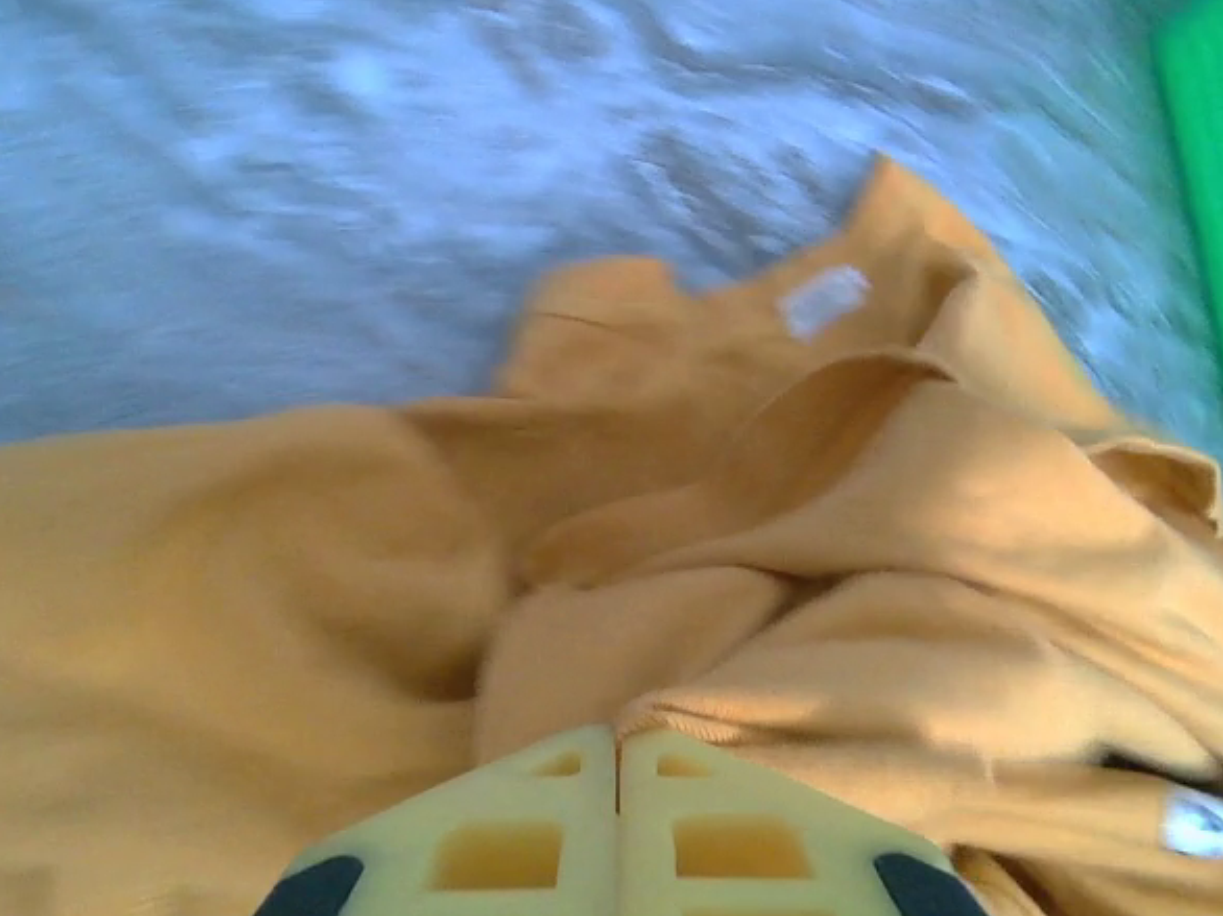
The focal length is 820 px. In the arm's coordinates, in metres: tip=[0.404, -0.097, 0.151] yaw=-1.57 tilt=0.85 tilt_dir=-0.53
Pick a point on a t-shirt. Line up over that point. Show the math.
T-shirt: at (238, 568)
Where the gripper would land: (365, 724)
Offset right in the image: about -0.031 m
Offset up in the image: about 0.035 m
Image right, in the arm's axes = (cos(yaw), sin(yaw)) = (cos(-1.57), sin(-1.57)) = (0.001, -1.000)
Image up, in the arm's axes = (-sin(yaw), cos(yaw)) = (1.000, 0.001)
Move = offset right * image right + offset up * image up = -0.031 * (0.001, -1.000) + 0.035 * (1.000, 0.001) = (0.035, 0.031) m
New position = tip + move = (0.404, -0.097) + (0.035, 0.031) = (0.439, -0.066) m
Distance to move = sqrt(0.035^2 + 0.031^2) = 0.047 m
Already lined up (within 0.02 m)? 0.047 >= 0.02, so no
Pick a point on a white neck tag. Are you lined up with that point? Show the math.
White neck tag: at (825, 303)
Where the gripper would land: (365, 724)
Offset right in the image: about 0.164 m
Offset up in the image: about 0.150 m
Image right, in the arm's axes = (cos(yaw), sin(yaw)) = (cos(-1.57), sin(-1.57)) = (0.001, -1.000)
Image up, in the arm's axes = (-sin(yaw), cos(yaw)) = (1.000, 0.001)
Move = offset right * image right + offset up * image up = 0.164 * (0.001, -1.000) + 0.150 * (1.000, 0.001) = (0.150, -0.164) m
New position = tip + move = (0.404, -0.097) + (0.150, -0.164) = (0.554, -0.261) m
Distance to move = sqrt(0.150^2 + (-0.164)^2) = 0.222 m
Lined up (within 0.02 m)? 0.222 >= 0.02, so no
